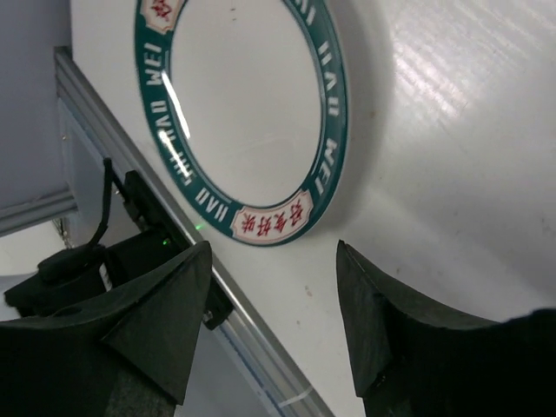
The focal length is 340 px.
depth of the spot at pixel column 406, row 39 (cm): 15.1
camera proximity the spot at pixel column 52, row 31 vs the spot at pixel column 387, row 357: spot at pixel column 387, row 357
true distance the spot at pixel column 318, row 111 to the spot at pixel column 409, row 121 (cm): 5.4
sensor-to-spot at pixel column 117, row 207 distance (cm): 47.1
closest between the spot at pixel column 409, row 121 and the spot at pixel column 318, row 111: spot at pixel column 409, row 121
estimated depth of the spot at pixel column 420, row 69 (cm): 15.1
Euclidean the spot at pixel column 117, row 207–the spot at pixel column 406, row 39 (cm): 43.6
